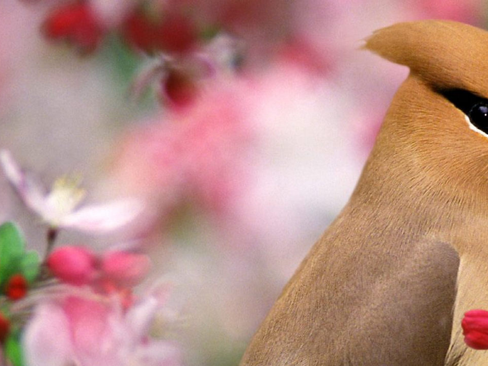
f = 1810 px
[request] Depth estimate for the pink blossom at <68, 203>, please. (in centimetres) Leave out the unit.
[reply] 39.4
